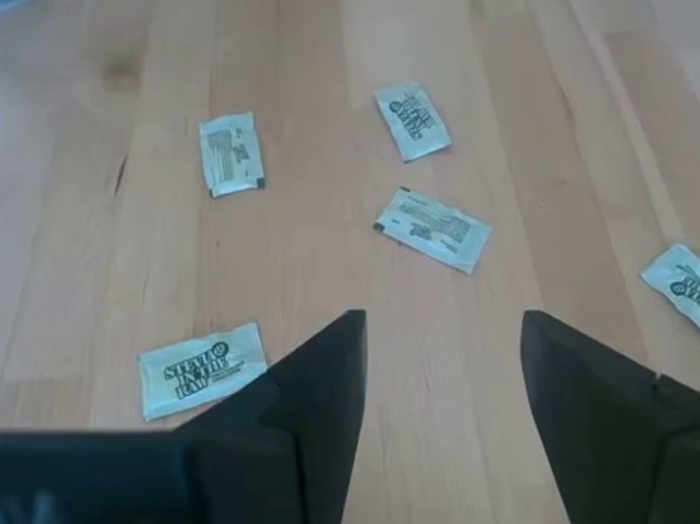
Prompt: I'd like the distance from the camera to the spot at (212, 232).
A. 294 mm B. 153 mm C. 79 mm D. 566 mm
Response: A.

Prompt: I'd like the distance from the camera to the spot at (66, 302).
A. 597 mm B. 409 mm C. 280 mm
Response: C.

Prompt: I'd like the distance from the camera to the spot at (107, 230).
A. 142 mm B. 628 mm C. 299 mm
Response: C.

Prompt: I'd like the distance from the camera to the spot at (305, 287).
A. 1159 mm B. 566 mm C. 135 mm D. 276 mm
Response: D.

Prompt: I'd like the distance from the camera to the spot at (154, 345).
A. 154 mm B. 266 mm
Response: B.

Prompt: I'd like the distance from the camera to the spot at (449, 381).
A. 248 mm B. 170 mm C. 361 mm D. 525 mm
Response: A.

